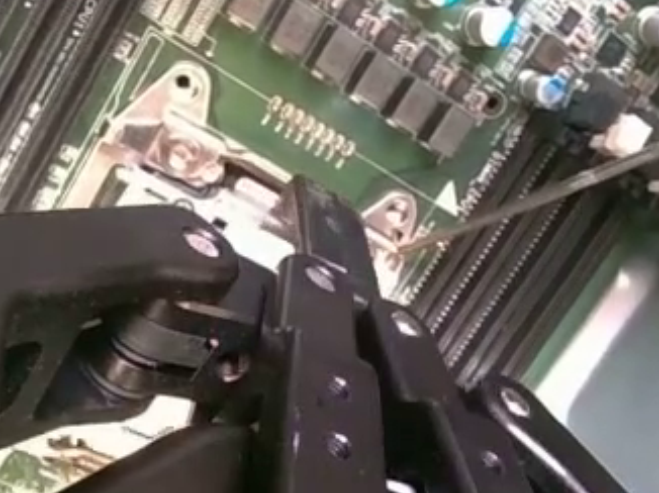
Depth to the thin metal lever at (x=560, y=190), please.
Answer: 7.1 in
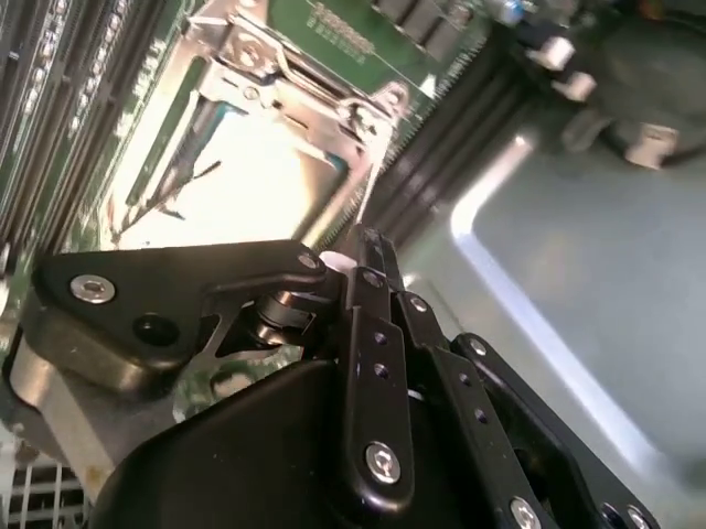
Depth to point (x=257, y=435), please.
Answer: 2.6 in
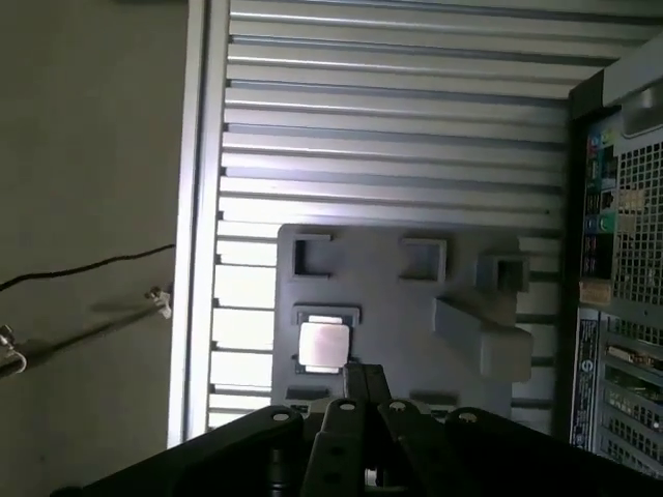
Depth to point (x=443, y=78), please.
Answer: 14.5 in
